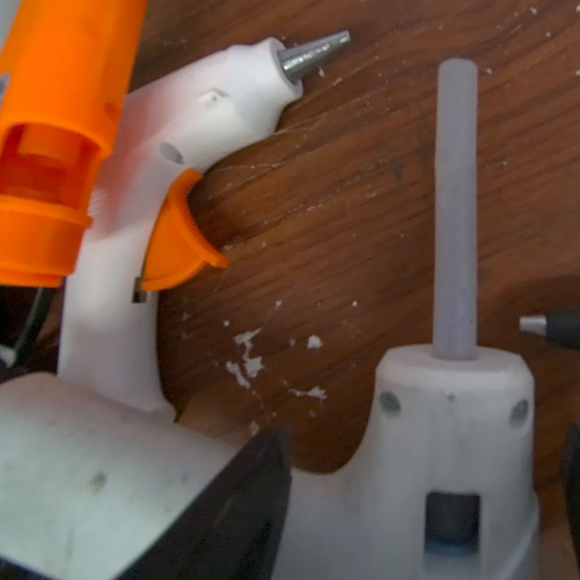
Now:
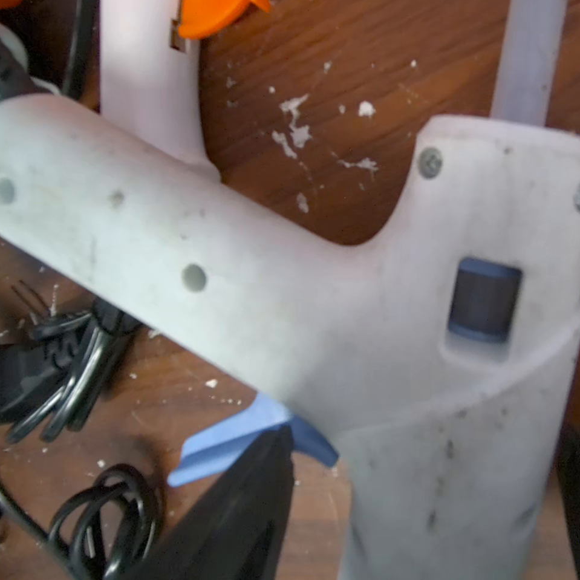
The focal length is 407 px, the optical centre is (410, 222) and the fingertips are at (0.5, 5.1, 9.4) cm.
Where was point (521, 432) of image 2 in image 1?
out of view
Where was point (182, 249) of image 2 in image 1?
[165, 522]
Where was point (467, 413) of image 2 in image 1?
out of view
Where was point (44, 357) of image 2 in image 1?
out of view
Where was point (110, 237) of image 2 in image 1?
[89, 525]
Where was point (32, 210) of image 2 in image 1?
[4, 509]
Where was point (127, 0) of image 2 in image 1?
[96, 268]
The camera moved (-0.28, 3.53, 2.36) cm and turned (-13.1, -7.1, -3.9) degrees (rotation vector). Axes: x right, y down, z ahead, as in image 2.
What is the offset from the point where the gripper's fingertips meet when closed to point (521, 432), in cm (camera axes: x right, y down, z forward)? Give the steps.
In image 1: out of view, so can't triangulate
Depth by eye: about 7.9 cm
Right of the camera: about 2.1 cm
Down from the camera: about 3.8 cm
Offset = (right, down, depth) - fingertips = (2.1, 3.8, 7.9) - (0.5, 5.1, 9.4) = (1.6, -1.3, -1.5) cm
Would the fingertips close on that exact spot? no
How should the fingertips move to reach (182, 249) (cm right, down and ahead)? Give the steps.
In image 1: (165, 522)
Lens distortion: small, but non-square pixels can throw off triangulation
Depth by eye: about 8.8 cm
Right of the camera = (x - centre x) * depth / focal length = (182 - 410) * 8.8 / 407 = -4.9 cm
Down from the camera = (y - centre y) * depth / focal length = (249 - 222) * 8.8 / 407 = 0.6 cm
Offset = (right, down, depth) - fingertips = (-4.9, 0.6, 8.8) - (0.5, 5.1, 9.4) = (-5.4, -4.5, -0.6) cm
Would the fingertips close on that exact spot? no
